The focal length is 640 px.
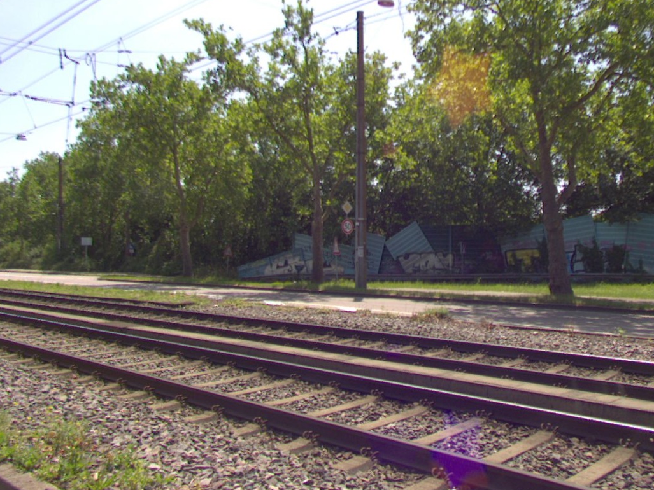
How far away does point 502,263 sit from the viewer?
4402 centimetres

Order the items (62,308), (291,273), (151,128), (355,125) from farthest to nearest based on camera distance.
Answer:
1. (291,273)
2. (151,128)
3. (355,125)
4. (62,308)

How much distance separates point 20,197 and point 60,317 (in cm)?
6822

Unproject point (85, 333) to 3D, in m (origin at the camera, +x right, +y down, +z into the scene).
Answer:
(-4.83, 1.74, 13.34)

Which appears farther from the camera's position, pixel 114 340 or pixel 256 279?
pixel 256 279

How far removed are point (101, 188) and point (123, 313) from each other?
52.2 m

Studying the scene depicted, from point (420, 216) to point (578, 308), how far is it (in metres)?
28.5

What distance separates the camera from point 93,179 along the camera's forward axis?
67.4 meters

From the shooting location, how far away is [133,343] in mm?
10862

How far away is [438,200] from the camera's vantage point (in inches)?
1709

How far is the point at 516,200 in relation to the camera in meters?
40.9

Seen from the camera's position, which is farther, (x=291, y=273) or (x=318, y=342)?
(x=291, y=273)

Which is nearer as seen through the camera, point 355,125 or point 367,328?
point 367,328

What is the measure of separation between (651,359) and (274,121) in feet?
71.2

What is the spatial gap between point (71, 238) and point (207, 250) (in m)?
26.2

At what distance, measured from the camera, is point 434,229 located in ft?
146

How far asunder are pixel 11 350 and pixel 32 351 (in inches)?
25.9

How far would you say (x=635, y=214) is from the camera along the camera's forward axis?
40385 mm

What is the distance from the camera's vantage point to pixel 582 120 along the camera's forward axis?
2067cm

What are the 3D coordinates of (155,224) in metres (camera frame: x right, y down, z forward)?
(-17.95, -2.10, 69.04)

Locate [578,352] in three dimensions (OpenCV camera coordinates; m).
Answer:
(3.87, 1.60, 9.47)

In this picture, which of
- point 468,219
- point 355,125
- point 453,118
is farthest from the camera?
point 468,219

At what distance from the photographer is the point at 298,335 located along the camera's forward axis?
40.7ft
